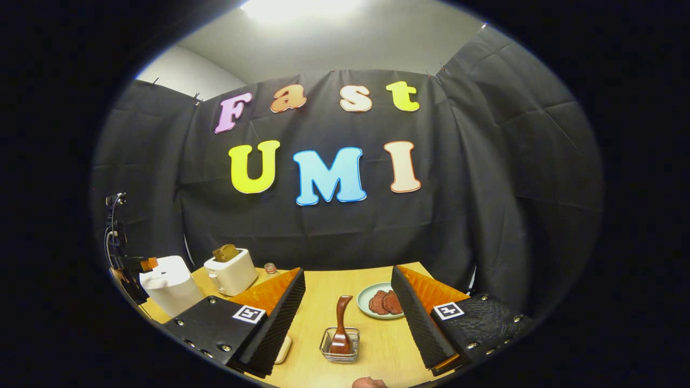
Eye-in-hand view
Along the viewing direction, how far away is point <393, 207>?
84.6 centimeters

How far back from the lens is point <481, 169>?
62.0 centimeters

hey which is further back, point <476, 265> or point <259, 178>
point <259, 178>

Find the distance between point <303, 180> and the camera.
85.8 centimeters

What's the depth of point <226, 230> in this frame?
82.9 centimeters

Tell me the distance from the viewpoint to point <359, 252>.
84.4 centimeters

